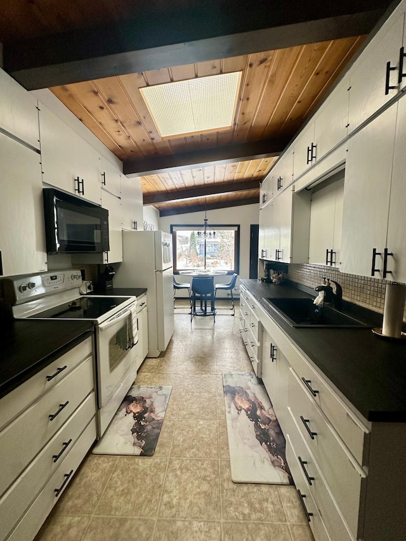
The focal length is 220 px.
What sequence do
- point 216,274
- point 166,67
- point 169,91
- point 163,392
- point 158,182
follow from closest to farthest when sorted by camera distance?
point 166,67, point 169,91, point 163,392, point 158,182, point 216,274

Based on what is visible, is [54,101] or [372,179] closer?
[372,179]

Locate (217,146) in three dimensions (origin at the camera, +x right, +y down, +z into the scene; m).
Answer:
(0.17, -1.48, 2.68)

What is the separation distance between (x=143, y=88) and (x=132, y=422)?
102 inches

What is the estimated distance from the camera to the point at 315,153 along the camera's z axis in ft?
5.51

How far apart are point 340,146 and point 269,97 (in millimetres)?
837

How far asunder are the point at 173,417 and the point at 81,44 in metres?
2.63

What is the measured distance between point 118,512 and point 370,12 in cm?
282

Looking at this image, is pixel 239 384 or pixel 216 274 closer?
pixel 239 384

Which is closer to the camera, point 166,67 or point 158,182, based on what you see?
point 166,67

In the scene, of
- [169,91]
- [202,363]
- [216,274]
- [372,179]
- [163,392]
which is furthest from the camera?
[216,274]

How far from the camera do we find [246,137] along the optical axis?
2529 mm

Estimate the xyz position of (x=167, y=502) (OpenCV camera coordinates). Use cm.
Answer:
(-20, 130, 126)

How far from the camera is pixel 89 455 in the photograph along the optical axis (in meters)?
1.57

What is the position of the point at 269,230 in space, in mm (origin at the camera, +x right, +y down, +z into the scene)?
(886, -529, 2973)

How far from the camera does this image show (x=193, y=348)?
3.28 m

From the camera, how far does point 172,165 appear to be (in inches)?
110

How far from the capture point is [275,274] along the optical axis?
3.28m

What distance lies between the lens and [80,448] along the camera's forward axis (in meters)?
1.38

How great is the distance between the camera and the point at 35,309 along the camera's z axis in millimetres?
1650

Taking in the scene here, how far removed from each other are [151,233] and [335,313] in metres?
2.18

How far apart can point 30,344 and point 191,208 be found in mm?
5492

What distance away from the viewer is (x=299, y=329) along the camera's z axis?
1374 mm
